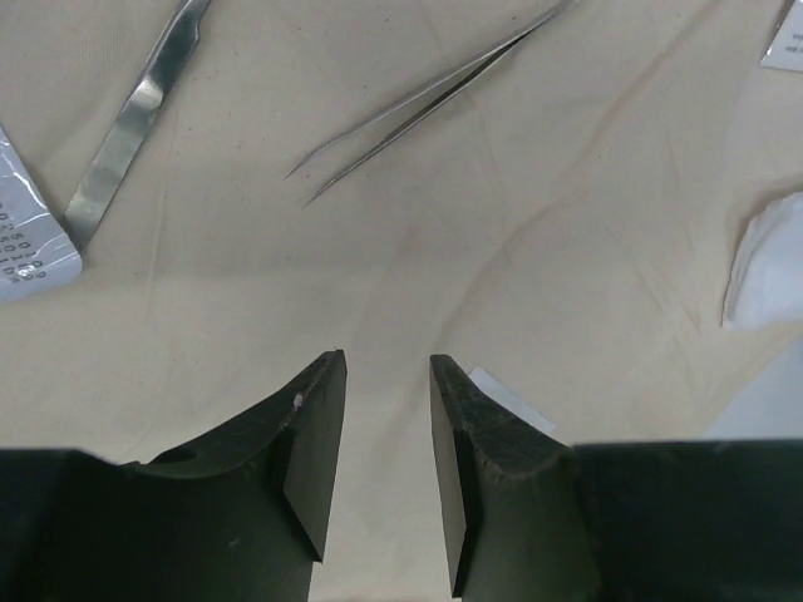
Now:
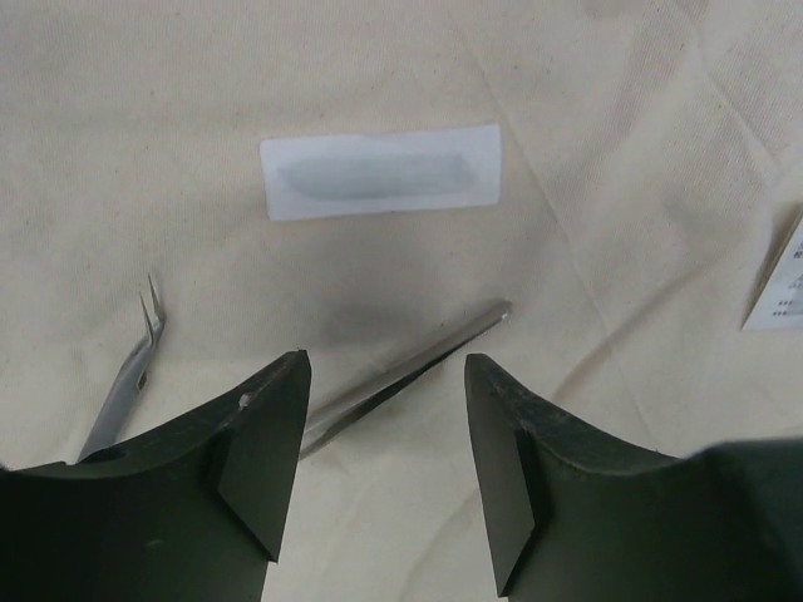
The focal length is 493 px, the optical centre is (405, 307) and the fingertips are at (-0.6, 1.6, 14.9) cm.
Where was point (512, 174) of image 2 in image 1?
out of view
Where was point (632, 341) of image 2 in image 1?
[676, 62]
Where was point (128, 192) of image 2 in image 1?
out of view
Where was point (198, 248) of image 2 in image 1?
out of view
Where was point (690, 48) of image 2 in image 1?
out of view
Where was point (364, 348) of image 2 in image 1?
[454, 22]
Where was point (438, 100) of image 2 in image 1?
out of view
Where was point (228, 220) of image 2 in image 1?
out of view
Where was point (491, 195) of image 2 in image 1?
out of view
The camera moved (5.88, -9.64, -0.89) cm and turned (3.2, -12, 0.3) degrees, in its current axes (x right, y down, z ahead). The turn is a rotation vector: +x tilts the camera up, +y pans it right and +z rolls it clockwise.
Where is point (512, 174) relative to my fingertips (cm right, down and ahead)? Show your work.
Same point in image 1: out of view, so can't triangulate
Estimated depth: about 14.8 cm
Right of the camera = (x - centre x) * depth / focal length = (512 - 405) * 14.8 / 493 = 3.2 cm
Down from the camera = (y - centre y) * depth / focal length = (174 - 307) * 14.8 / 493 = -4.0 cm
Offset = (right, down, depth) - fingertips = (3.2, -4.0, 14.8) - (-0.6, 1.6, 14.9) = (3.8, -5.6, -0.1) cm
Is that point where the fingertips would close? no
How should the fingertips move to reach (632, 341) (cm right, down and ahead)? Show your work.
Same point in image 1: (676, 62)
Lens distortion: small
Corrected for the turn = (676, 62) rotated by (-3.2, 12, -0.3) degrees = (818, 59)
Shift in y = 59 - 341 = -282 px
Pixels from centre = 59 - 307 = -248 px
Depth = (focal length * move down - pixels from centre * move ahead) / shift = (493 * (-9.64) - (-248) * (-0.89)) / (-282) = (-4752.52 - 220.72) / (-282) = -4973.24 / (-282) = 17.6 cm
Right of the camera = (x - centre x) * depth / focal length = (632 - 405) * 17.6 / 493 = 8.1 cm
Down from the camera = (y - centre y) * depth / focal length = (341 - 307) * 17.6 / 493 = 1.2 cm
Offset = (right, down, depth) - fingertips = (8.1, 1.2, 17.6) - (-0.6, 1.6, 14.9) = (8.7, -0.4, 2.7) cm
Is that point where the fingertips would close? no
